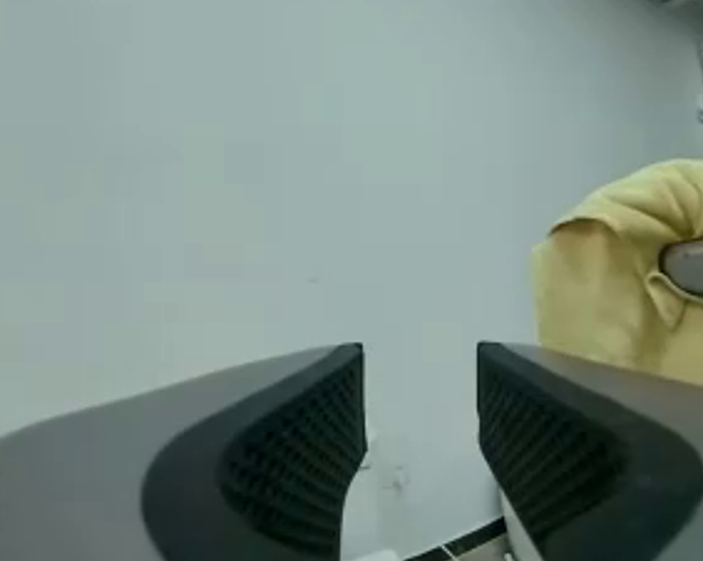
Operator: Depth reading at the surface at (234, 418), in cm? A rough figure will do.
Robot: 8
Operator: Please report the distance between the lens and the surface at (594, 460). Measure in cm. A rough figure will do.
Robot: 7
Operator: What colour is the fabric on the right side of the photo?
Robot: The fabric is yellow.
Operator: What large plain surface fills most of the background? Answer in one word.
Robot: Wall
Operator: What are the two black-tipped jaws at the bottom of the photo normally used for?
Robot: They are used for gripping and picking up objects.
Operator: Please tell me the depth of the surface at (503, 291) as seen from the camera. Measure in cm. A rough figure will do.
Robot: 123
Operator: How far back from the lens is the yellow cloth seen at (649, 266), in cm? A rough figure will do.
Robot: 16
